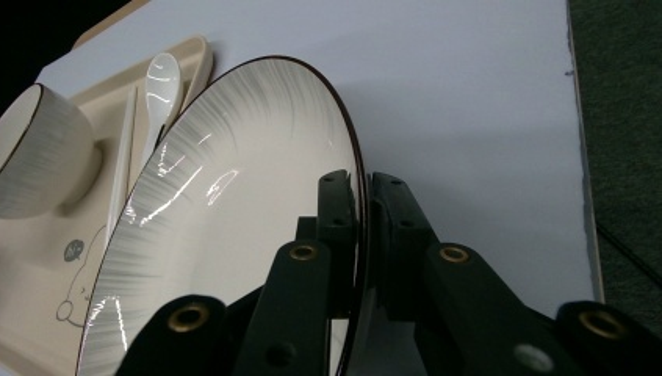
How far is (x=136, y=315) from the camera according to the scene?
0.600ft

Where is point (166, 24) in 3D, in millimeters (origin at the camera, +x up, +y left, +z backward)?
(172, 173, -355)

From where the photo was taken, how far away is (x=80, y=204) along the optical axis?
0.296 metres

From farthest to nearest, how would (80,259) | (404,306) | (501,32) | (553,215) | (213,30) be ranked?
(213,30) > (80,259) > (501,32) > (553,215) > (404,306)

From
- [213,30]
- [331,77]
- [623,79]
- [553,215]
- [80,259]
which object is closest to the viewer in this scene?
[553,215]

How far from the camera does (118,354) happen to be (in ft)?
0.551

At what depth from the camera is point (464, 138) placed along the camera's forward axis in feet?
0.444

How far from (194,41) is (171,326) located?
27.8 cm

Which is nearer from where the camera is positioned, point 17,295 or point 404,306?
point 404,306

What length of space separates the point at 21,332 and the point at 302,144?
28.3 centimetres

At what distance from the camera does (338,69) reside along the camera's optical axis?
0.191 metres

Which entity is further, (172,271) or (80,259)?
(80,259)

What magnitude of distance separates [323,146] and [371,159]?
2.3 centimetres

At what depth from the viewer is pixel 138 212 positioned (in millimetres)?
204

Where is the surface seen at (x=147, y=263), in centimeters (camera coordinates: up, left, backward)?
(-4.4, 10.7, -19.7)

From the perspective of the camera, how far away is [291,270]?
6.6cm

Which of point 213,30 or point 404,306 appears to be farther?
point 213,30

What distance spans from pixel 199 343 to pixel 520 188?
4.34 inches

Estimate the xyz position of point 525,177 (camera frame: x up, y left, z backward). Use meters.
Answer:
(0.004, -0.067, -0.118)

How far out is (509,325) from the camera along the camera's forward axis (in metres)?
0.051

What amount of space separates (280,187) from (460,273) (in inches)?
4.81

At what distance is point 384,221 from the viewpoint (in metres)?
0.085

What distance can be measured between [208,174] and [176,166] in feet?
0.072
